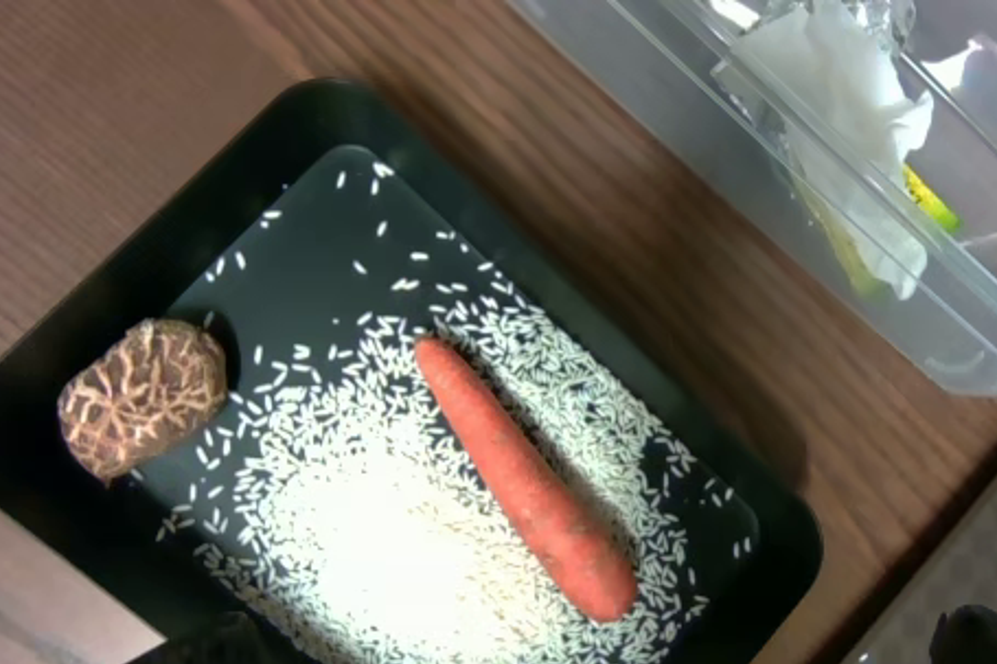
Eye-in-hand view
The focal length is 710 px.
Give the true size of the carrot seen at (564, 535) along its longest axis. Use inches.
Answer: Around 5.3 in.
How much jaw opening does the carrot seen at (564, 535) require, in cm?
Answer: Around 2.3 cm.
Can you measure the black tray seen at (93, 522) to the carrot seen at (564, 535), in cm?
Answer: Around 17.7 cm.
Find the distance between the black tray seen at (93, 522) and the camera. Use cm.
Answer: Around 26.5 cm.
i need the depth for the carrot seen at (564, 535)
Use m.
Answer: Around 0.277 m.
